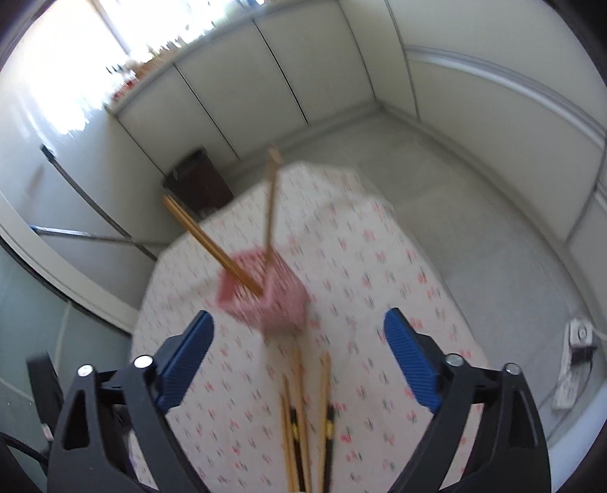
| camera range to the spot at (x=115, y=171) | 72 centimetres. |
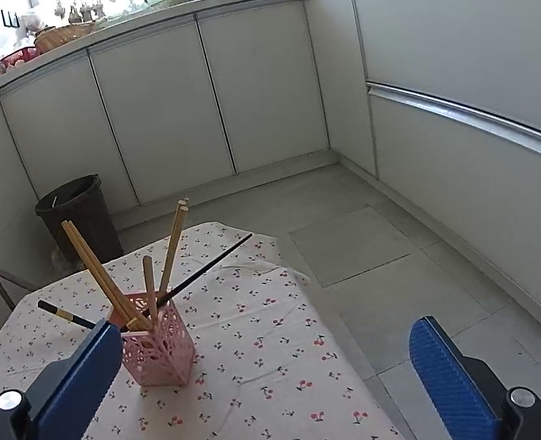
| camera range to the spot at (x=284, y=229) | 117 centimetres. |
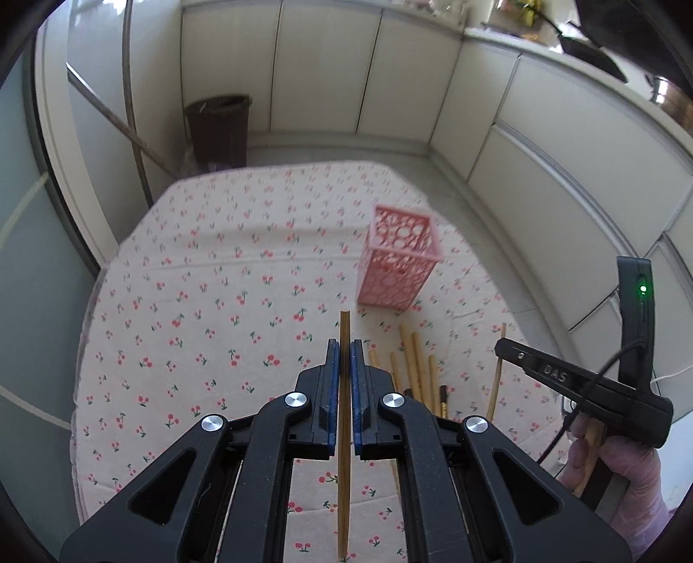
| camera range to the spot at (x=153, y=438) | 18 centimetres. |
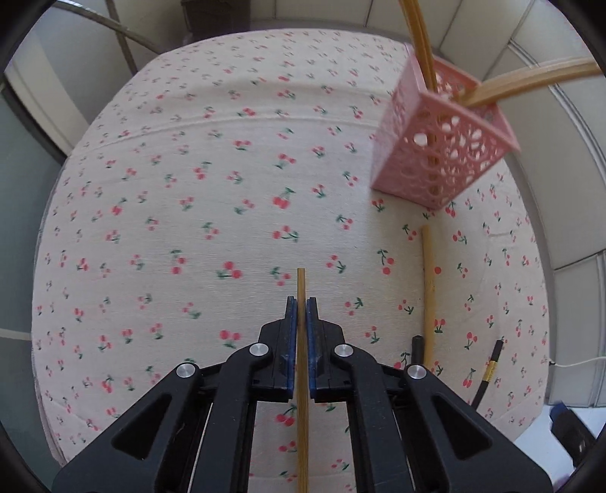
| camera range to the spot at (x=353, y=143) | 19 centimetres. |
